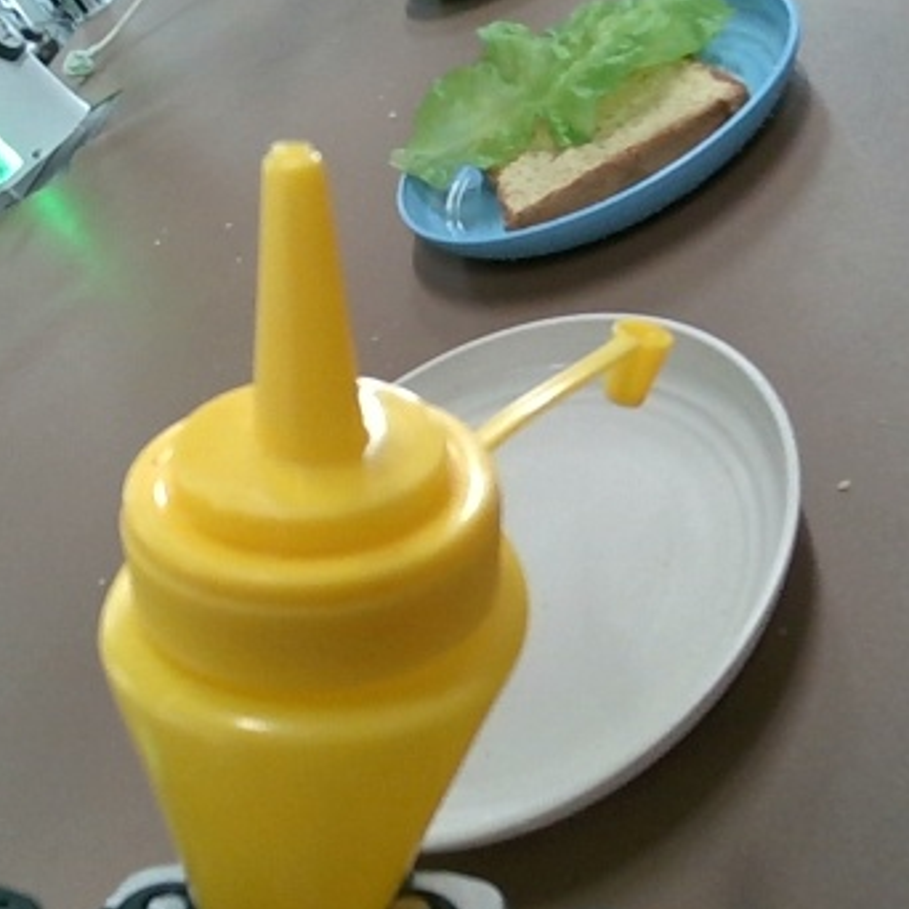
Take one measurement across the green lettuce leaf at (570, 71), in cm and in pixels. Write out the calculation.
Actual span ≈ 15.2 cm
Endpoints: (415, 122), (724, 22)
Apparent span = √((724 − 415)² + (122 − 22)²) = 325 px
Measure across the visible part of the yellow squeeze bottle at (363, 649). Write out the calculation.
Actual span ≈ 3.7 cm
Endpoints: (125, 553), (492, 701)
Apparent span = √((492 − 125)² + (701 − 553)²) = 396 px
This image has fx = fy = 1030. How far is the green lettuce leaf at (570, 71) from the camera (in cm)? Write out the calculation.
Distance from the camera = focal length × actual span ÷ apparent span = 1030 × 15.2 ÷ 325 = 48.2 cm
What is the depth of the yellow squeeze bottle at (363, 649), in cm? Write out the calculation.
Distance from the camera = focal length × actual span ÷ apparent span = 1030 × 3.7 ÷ 396 = 9.6 cm
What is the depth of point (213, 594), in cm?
8.8
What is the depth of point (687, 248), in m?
0.405
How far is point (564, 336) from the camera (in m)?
0.367
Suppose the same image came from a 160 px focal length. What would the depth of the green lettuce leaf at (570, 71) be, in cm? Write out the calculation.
Distance from the camera = focal length × actual span ÷ apparent span = 160 × 15.2 ÷ 325 = 7.5 cm
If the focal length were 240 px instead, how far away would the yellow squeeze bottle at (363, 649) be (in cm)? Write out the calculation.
Distance from the camera = focal length × actual span ÷ apparent span = 240 × 3.7 ÷ 396 = 2.2 cm
